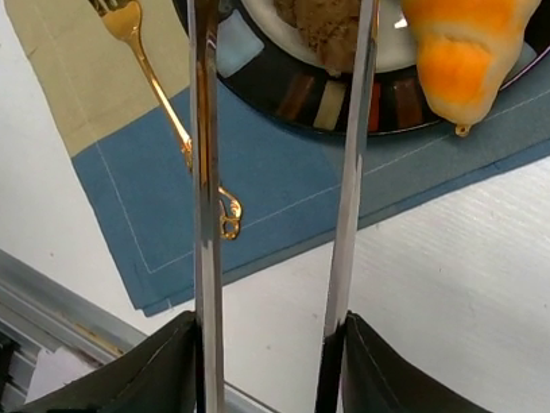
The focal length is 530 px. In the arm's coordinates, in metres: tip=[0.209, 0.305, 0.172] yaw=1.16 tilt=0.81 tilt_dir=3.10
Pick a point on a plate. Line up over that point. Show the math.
Plate: at (267, 66)
Spot straight below the gripper: (381, 258)
Error right in the picture ≈ -0.058 m
Error up in the picture ≈ 0.101 m
Picture right, in the arm's axes = (cos(yaw), sin(yaw)) = (cos(1.16), sin(1.16)) = (0.399, 0.917)
Picture up, in the arm's axes = (-sin(yaw), cos(yaw)) = (-0.917, 0.399)
Move = error right × picture right + error up × picture up = -0.058 × (0.399, 0.917) + 0.101 × (-0.917, 0.399) = (-0.116, -0.013) m
Goal = tip + move = (0.209, 0.305) + (-0.116, -0.013) = (0.093, 0.292) m
Distance to move = √((-0.116)² + (-0.013)²) = 0.117 m
Lined up to begin with (within 0.02 m)? 0.117 ≥ 0.02, so no
